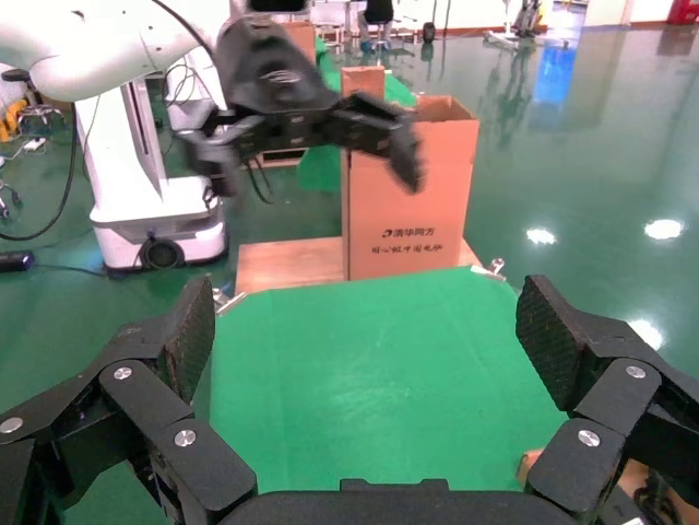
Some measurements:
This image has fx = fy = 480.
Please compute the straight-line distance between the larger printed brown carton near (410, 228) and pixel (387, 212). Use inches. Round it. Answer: 4
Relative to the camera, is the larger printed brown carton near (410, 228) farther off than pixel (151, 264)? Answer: no
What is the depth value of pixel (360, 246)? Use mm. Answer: 1560
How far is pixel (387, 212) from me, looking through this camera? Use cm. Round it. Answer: 149
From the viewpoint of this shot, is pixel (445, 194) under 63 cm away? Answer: no
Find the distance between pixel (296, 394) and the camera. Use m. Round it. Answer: 0.72
